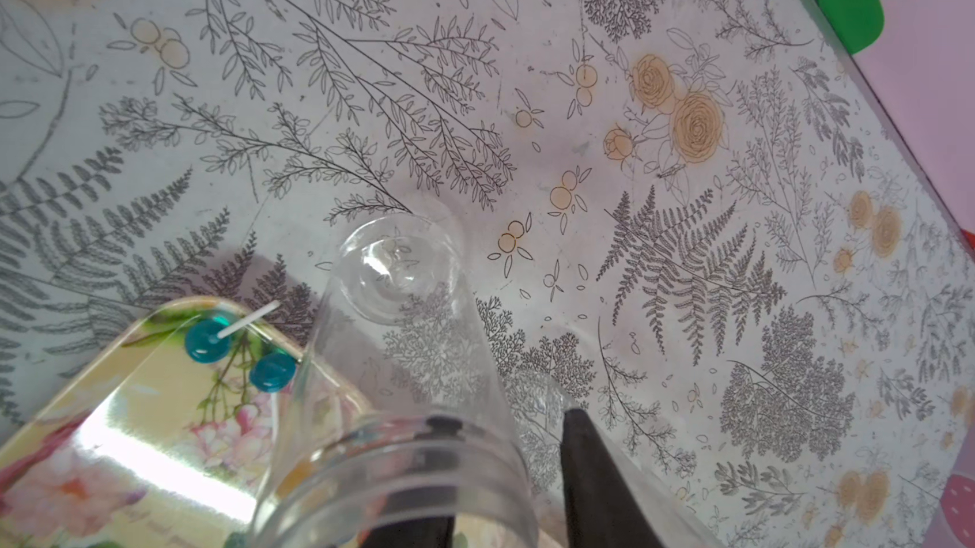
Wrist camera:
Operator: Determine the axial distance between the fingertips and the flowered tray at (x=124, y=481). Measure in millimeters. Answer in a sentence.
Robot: Counting only the direction the gripper points, the flowered tray at (x=124, y=481) is ahead of the jaw tips by 26 mm.
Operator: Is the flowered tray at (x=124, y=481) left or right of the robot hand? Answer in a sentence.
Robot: With respect to the fingers, the flowered tray at (x=124, y=481) is located on the left.
